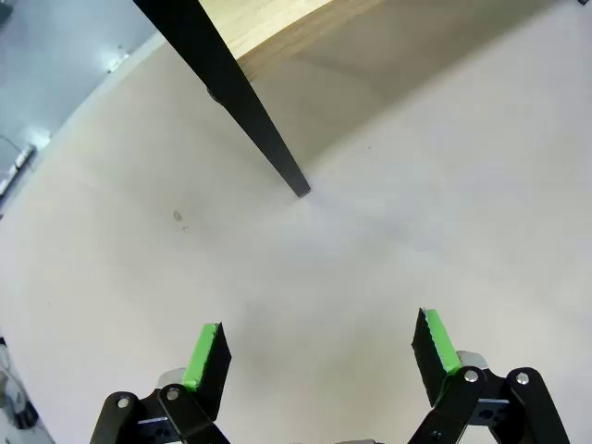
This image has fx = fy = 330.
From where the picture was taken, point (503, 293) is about nine inches away.
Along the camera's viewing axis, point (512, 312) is nine inches out.
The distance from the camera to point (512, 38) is nine inches.
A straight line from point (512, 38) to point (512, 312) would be ten inches long.
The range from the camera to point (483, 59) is nine inches.
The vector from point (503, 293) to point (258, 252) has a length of seven inches.
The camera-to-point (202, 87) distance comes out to ten inches.
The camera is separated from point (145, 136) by ten inches.
